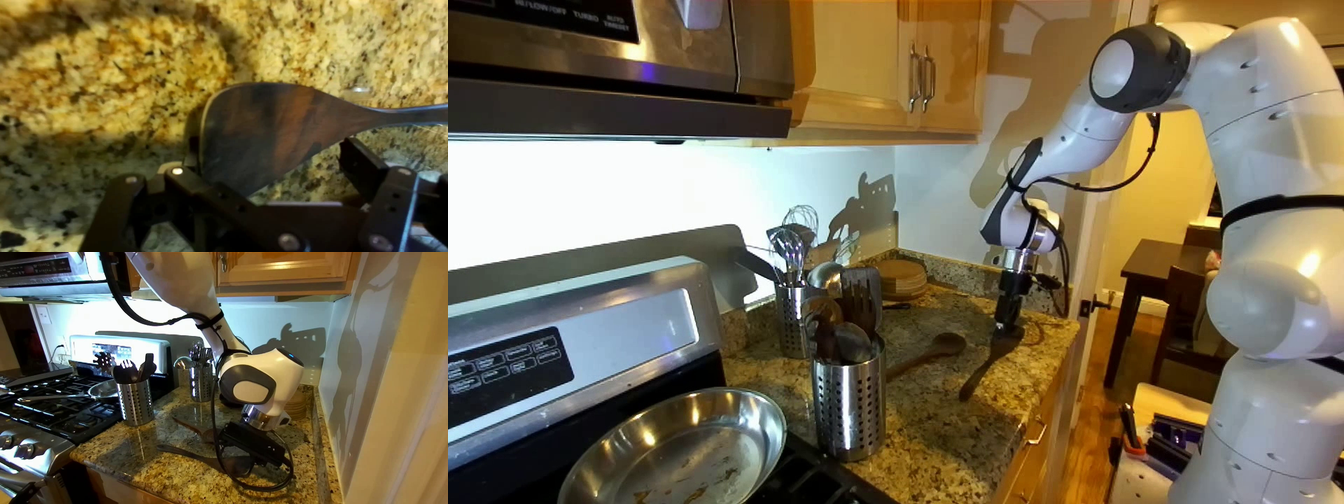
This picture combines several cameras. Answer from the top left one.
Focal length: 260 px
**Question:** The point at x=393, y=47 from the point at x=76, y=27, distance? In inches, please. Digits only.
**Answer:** 7.9

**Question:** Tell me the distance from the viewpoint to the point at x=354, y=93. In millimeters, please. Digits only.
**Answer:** 189

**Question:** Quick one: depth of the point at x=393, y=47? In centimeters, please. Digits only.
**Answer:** 18.6

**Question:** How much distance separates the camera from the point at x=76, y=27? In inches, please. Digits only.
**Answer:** 4.5

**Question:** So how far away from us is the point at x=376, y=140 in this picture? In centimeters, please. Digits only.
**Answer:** 21.7

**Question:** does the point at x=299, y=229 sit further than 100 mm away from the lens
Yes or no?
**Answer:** no

